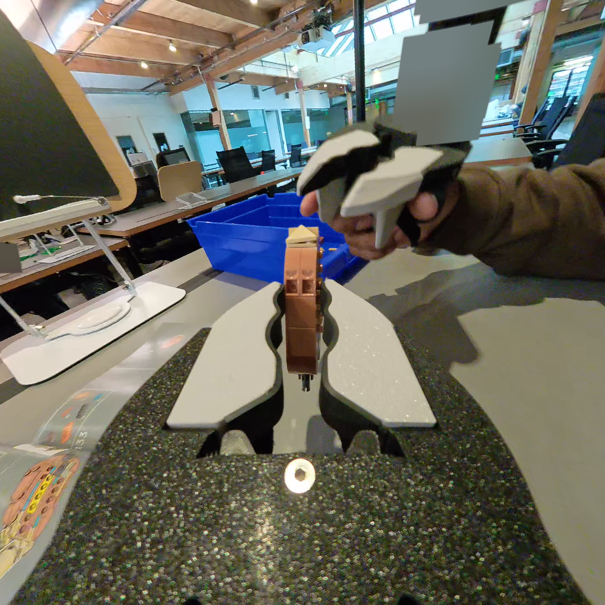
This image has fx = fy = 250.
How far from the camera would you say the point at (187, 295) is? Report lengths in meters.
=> 0.440 m.
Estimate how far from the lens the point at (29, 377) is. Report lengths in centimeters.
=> About 30.6 cm from the camera.
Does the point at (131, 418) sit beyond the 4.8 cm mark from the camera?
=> yes
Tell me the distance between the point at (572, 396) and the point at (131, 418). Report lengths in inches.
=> About 11.0 in.
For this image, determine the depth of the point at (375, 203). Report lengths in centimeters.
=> About 14.8 cm.
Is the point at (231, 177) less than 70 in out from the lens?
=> no
